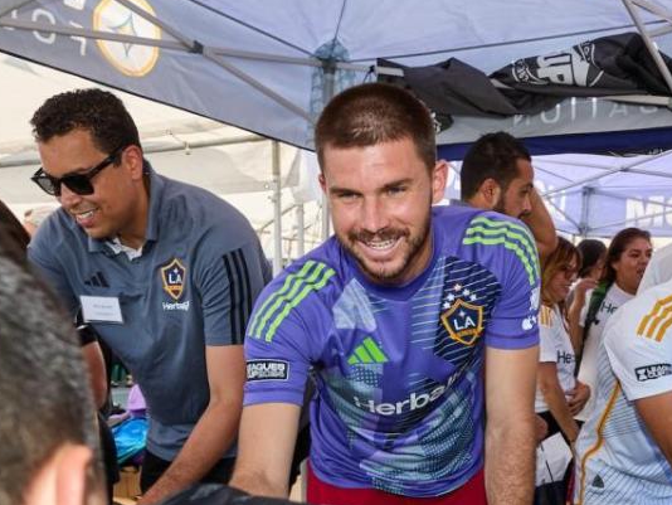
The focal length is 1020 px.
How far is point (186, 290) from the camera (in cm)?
192.0
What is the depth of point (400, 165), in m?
1.555
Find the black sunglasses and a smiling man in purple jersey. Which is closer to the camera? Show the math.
Black sunglasses: pixel (76, 179), depth ≈ 182.9 cm
Smiling man in purple jersey: pixel (408, 369), depth ≈ 163.4 cm
Comparison: 163.4 < 182.9
Closer to the camera: smiling man in purple jersey
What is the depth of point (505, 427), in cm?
165.4
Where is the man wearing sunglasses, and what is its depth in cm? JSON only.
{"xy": [151, 280], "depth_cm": 192.8}
